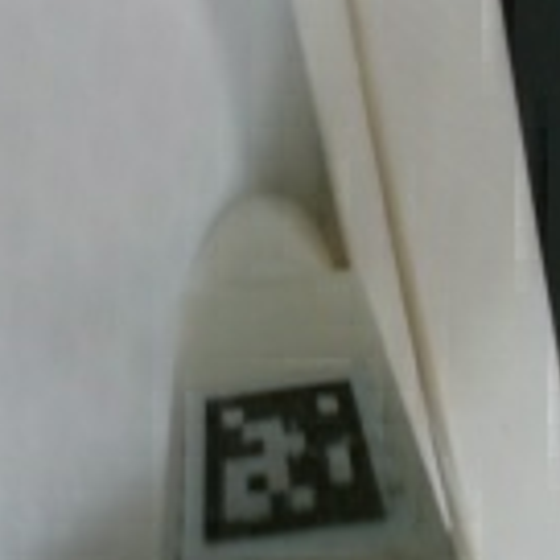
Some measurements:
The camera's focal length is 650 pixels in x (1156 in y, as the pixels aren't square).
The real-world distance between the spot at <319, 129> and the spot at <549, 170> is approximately 0.050 m.
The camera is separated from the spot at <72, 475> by 0.142 m.
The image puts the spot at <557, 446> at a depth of 0.123 m.
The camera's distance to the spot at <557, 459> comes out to 0.124 m.
